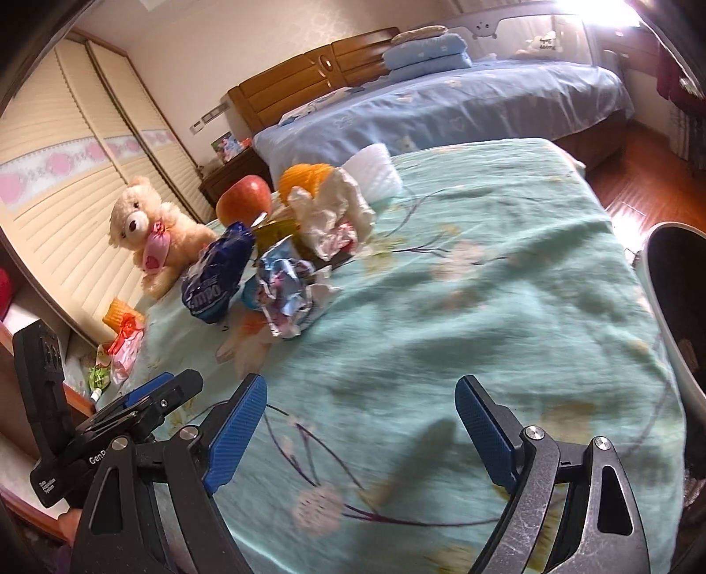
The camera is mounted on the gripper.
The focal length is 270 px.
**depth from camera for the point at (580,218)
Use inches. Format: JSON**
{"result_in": 5.8}

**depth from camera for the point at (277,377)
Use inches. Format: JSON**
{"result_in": 7.0}

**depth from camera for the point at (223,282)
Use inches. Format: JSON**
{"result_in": 9.0}

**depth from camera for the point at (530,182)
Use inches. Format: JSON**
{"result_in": 7.8}

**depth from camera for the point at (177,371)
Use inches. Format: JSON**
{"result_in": 9.3}

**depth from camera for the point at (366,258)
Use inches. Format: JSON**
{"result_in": 8.7}

